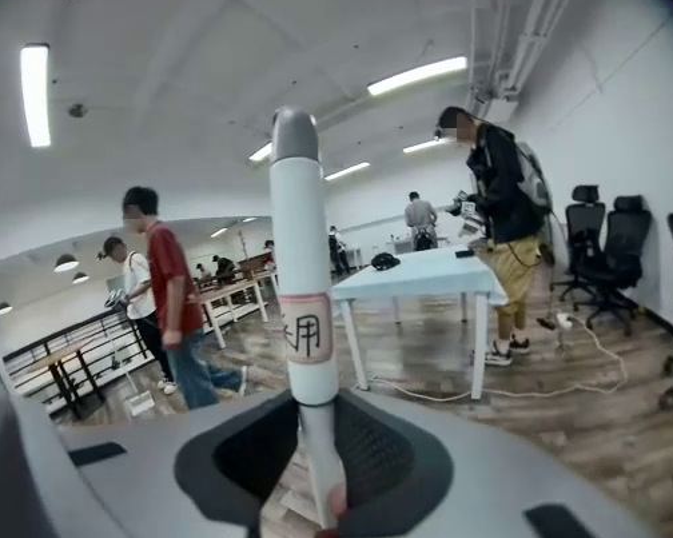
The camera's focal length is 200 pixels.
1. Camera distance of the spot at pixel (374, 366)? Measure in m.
Around 1.491 m
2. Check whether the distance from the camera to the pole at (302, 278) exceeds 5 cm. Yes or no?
Yes
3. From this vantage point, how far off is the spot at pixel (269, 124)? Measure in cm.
Around 320.6 cm
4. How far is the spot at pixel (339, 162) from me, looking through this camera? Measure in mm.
Around 5474 mm
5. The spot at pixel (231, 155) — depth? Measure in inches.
Around 146.5 in
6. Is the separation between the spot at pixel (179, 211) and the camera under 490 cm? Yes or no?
Yes
